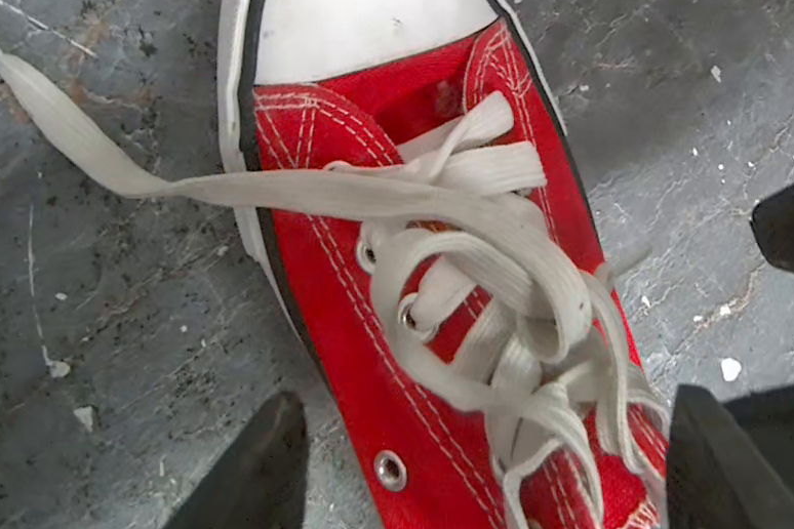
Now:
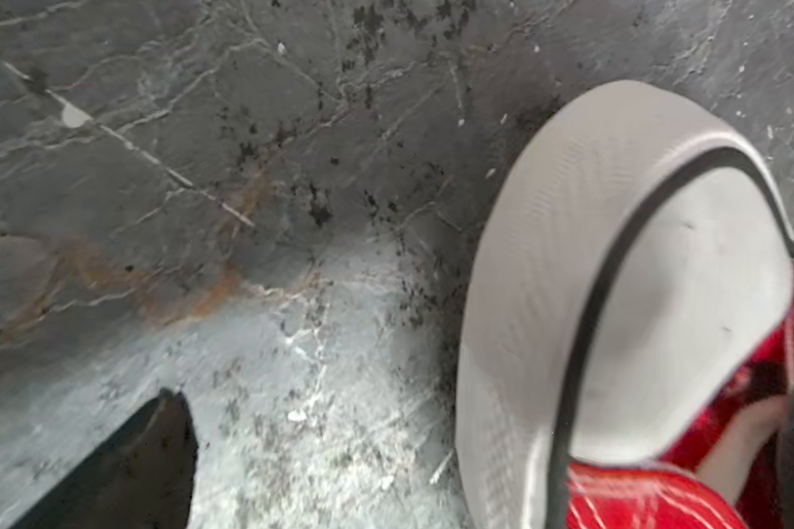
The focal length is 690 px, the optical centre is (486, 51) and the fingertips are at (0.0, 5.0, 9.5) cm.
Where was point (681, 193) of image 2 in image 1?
out of view
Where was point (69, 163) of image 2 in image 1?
out of view
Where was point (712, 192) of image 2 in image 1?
out of view
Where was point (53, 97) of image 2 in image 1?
out of view
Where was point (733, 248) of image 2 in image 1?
out of view
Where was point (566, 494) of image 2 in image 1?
[253, 116]
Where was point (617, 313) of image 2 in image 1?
out of view
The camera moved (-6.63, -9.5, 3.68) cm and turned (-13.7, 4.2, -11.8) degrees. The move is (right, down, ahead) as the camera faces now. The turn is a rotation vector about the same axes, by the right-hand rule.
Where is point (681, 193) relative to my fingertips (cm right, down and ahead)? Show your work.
Same point in image 1: out of view, so can't triangulate
Estimated depth: about 11.3 cm
Right of the camera = (x - centre x) * depth / focal length = (681 - 486) * 11.3 / 690 = 3.2 cm
Down from the camera = (y - centre y) * depth / focal length = (193 - 51) * 11.3 / 690 = 2.3 cm
From the fingertips = (right, down, depth) - fingertips = (3.2, 2.3, 11.3) - (0.0, 5.0, 9.5) = (3.2, -2.7, 1.8) cm
Is that point where the fingertips would close? no
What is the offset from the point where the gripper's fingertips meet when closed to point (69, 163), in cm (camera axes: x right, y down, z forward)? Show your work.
Same point in image 1: out of view, so can't triangulate
Estimated depth: about 11.7 cm
Right of the camera = (x - centre x) * depth / focal length = (69 - 486) * 11.7 / 690 = -7.1 cm
Down from the camera = (y - centre y) * depth / focal length = (163 - 51) * 11.7 / 690 = 1.9 cm
From the fingertips = (right, down, depth) - fingertips = (-7.1, 1.9, 11.7) - (0.0, 5.0, 9.5) = (-7.1, -3.1, 2.2) cm
Is that point where the fingertips would close? no
